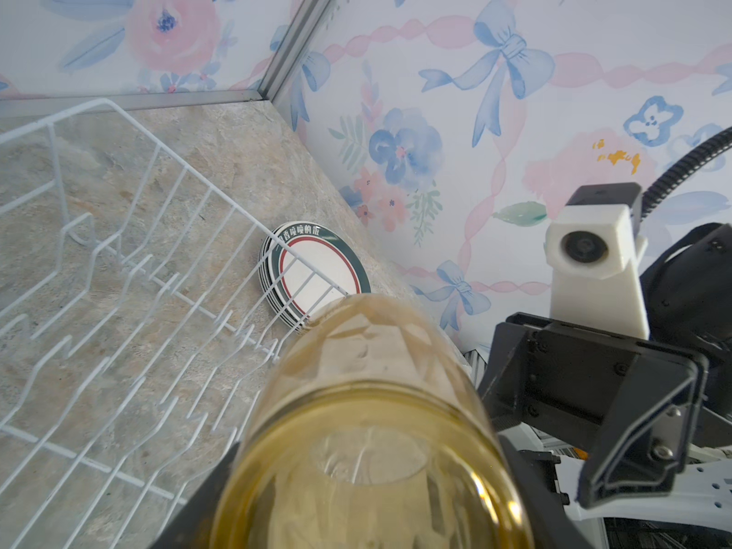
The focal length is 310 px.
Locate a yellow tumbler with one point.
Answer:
(370,428)

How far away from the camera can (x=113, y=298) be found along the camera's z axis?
29.5cm

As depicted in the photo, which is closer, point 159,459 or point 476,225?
point 159,459

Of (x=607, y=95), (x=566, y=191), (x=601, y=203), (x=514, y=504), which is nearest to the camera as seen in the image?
(x=514, y=504)

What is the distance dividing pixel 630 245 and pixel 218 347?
0.36 m

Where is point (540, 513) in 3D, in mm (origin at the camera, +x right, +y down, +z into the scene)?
(39, 50, 68)

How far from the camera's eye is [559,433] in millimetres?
197

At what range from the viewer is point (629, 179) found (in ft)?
1.64

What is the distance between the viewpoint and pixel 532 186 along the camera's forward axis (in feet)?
1.84

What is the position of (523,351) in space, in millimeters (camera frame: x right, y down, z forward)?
(102, 47, 200)

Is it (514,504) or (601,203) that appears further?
(601,203)

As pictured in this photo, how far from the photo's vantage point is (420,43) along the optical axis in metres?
0.54

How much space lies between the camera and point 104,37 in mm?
355

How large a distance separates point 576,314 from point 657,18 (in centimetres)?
47.9

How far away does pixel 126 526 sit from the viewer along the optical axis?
23.2 cm

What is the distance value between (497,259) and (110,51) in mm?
678

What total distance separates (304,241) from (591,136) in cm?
47.7

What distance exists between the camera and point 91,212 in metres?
0.32
